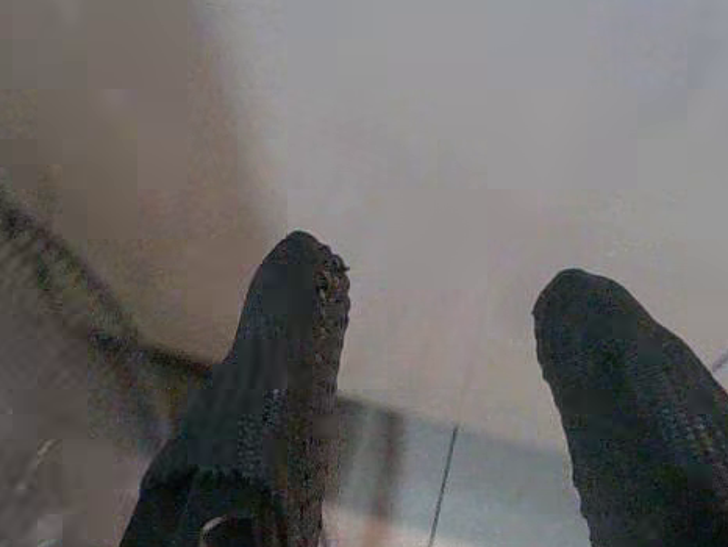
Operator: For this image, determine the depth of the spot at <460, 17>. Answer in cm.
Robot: 26.0
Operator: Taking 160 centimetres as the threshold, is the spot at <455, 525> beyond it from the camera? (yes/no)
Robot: No.
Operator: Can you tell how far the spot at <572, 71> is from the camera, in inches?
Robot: 10.4
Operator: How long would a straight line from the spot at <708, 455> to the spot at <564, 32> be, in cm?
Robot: 22.5
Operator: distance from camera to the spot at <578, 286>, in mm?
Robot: 93
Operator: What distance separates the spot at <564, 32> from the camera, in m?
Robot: 0.249
